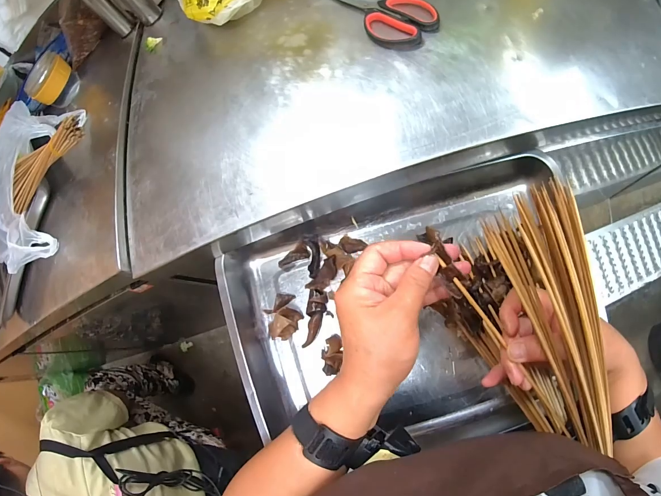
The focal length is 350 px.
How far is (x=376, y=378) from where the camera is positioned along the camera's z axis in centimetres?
23.2

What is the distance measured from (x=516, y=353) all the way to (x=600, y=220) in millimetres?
1036

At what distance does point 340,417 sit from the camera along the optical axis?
0.784ft

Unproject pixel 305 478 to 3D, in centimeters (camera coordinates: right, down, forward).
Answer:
(-2.9, 18.4, 23.8)

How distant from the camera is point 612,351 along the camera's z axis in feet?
0.663

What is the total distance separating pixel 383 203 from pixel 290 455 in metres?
0.279

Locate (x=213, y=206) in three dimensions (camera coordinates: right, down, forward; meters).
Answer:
(-0.118, -0.041, 0.332)

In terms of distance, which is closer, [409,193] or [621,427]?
[621,427]

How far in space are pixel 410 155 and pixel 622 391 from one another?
28.7cm

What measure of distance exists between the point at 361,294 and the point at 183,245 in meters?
0.202

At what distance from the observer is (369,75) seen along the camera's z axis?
308 mm

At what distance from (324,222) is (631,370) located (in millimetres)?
361

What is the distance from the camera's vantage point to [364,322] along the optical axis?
0.235 meters

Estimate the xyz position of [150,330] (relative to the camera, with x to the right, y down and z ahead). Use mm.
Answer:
(-638, 270, 1075)

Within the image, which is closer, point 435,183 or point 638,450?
point 638,450

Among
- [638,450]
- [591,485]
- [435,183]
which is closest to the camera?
[591,485]

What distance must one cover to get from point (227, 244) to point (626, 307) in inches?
46.46

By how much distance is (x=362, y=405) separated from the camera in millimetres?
235

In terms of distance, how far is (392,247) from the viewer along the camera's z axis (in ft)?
0.856

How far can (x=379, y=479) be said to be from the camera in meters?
0.210

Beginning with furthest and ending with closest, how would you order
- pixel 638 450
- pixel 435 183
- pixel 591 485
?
pixel 435 183, pixel 638 450, pixel 591 485

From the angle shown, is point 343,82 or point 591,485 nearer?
point 591,485

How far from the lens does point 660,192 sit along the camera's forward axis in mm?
837
